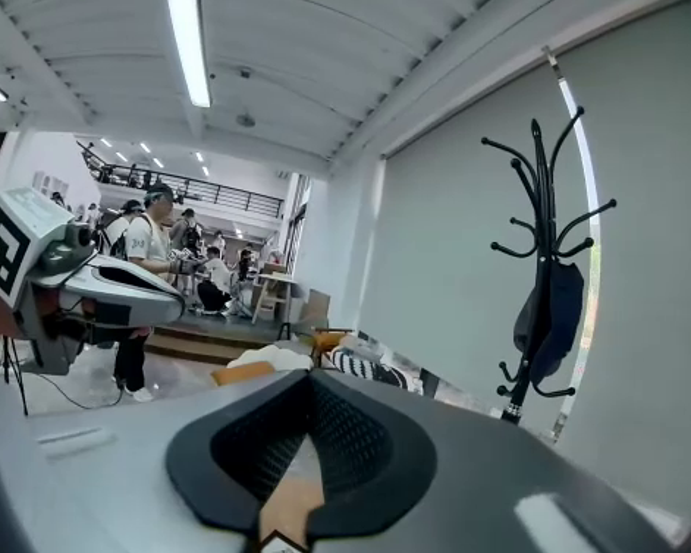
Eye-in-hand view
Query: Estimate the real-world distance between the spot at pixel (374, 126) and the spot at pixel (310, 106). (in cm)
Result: 74 cm.
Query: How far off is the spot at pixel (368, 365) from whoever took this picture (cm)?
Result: 126 cm.
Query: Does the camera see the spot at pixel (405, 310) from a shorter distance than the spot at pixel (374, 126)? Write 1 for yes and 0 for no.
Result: 1
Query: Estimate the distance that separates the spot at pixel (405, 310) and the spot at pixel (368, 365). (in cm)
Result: 58 cm.
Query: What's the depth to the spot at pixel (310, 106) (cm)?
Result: 197 cm.
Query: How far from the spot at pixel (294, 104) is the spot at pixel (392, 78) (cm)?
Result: 107 cm.
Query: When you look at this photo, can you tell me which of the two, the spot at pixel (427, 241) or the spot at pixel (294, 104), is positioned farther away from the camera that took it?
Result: The spot at pixel (294, 104).
